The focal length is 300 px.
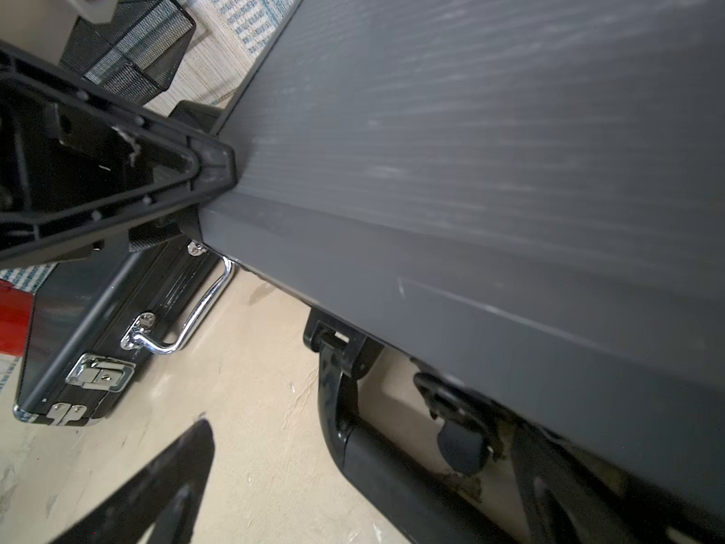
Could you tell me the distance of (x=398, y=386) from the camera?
16.5 centimetres

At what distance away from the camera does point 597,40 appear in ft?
0.216

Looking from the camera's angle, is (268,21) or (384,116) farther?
(268,21)

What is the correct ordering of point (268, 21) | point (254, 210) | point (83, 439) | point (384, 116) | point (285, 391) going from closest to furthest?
point (384, 116)
point (254, 210)
point (285, 391)
point (83, 439)
point (268, 21)

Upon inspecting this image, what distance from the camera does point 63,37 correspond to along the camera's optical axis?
0.145m

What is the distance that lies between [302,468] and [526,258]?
16.6 cm

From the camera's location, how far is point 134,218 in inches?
4.71

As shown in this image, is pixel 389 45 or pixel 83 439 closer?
pixel 389 45

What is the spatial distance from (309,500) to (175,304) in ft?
0.687

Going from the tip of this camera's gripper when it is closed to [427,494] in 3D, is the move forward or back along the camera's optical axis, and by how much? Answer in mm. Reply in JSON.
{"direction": "forward", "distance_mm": 21}

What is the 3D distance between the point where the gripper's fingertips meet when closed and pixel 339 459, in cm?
5.8

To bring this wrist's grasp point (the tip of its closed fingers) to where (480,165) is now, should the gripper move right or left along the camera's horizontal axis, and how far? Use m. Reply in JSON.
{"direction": "right", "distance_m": 0.027}

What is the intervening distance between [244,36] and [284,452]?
529mm

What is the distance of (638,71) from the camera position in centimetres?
6.0

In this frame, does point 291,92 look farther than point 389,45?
Yes

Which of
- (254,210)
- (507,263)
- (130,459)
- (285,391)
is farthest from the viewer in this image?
(130,459)

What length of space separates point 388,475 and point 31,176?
6.52 inches

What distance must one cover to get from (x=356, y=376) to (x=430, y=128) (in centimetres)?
9.6

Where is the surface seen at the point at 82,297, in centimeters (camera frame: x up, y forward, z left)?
(-2.1, 27.5, 25.1)

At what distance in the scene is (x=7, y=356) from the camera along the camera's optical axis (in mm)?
573

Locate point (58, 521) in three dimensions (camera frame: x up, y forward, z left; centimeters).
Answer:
(-20.2, 26.9, 26.4)

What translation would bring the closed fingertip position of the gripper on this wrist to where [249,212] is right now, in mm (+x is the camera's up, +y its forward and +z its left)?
(72, 26, 46)

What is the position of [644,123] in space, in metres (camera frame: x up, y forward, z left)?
(0.026, 0.056, -0.053)

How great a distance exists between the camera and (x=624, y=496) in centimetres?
7.3

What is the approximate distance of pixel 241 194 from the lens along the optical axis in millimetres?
131

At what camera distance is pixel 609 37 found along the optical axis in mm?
65

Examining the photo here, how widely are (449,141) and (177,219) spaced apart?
0.123 meters
